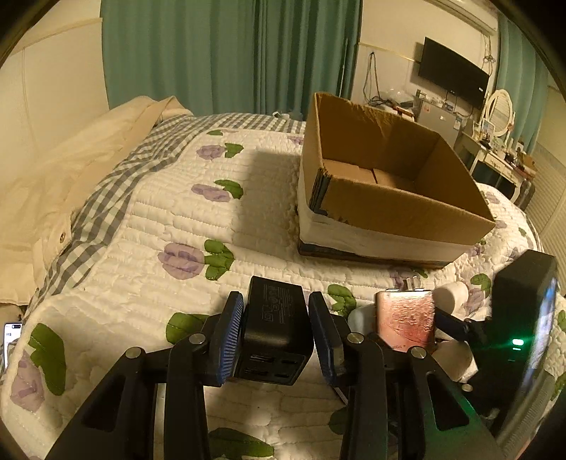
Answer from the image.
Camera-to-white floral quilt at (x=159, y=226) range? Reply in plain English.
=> The white floral quilt at (x=159, y=226) sits about 0.197 meters away.
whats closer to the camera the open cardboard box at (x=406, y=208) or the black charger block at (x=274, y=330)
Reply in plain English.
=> Pretty sure it's the black charger block.
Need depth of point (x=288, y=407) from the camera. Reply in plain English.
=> About 0.132 meters from the camera.
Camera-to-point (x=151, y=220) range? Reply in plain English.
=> That's 0.196 meters.
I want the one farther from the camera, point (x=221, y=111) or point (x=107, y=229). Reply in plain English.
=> Point (x=221, y=111) lies farther out.
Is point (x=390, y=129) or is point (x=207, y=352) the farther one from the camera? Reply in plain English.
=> Point (x=390, y=129) is the more distant one.
